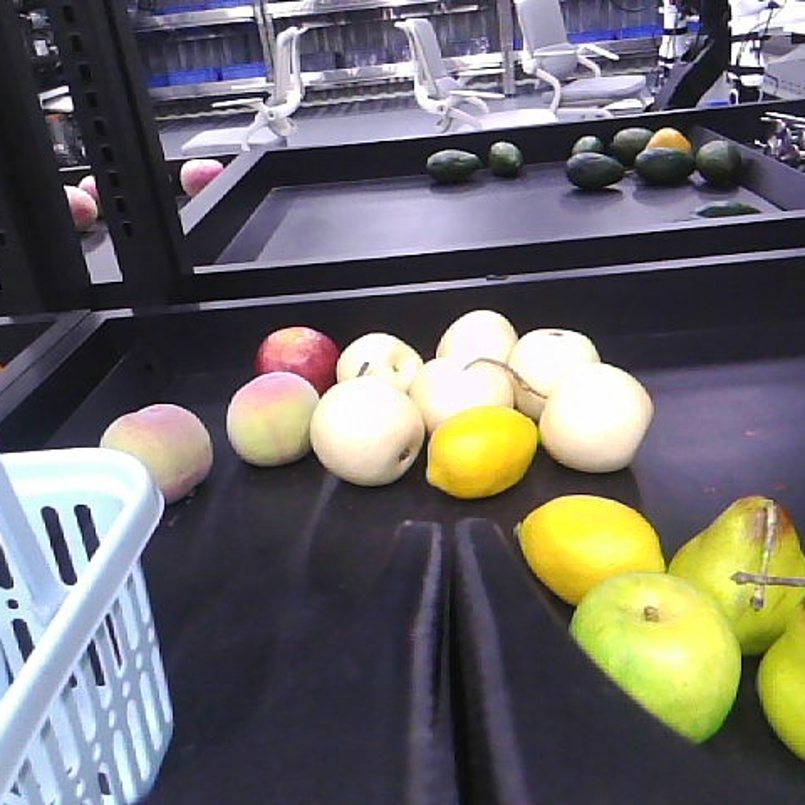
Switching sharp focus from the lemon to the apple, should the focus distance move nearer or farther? nearer
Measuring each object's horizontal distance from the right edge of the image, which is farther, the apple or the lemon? the lemon
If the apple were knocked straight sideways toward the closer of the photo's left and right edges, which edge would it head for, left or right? right
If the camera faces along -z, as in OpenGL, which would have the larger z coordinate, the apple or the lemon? the apple
